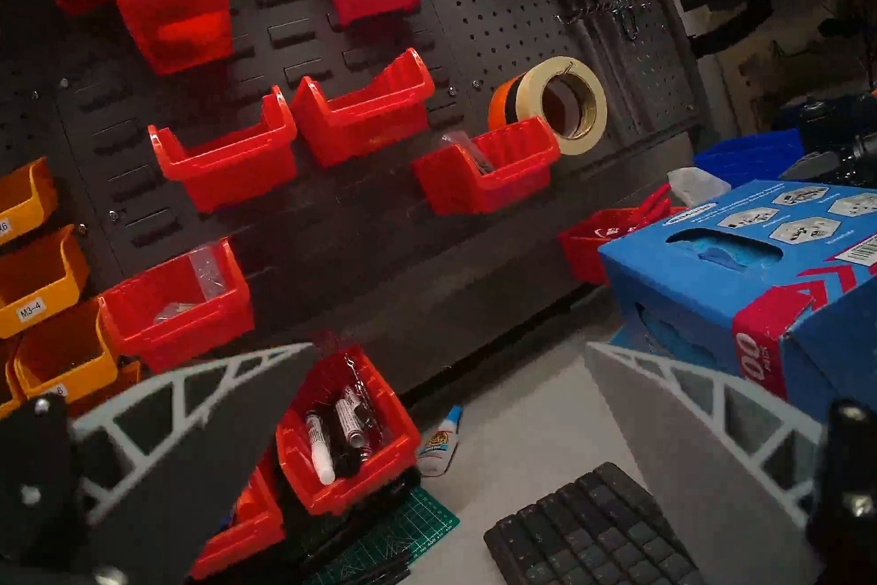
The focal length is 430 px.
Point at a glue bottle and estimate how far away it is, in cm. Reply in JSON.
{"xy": [434, 457], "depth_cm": 46.1}
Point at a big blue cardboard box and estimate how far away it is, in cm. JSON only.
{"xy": [820, 294], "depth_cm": 19.2}
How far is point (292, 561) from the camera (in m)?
0.377
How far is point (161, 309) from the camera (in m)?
0.356
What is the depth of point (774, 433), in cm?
6.2
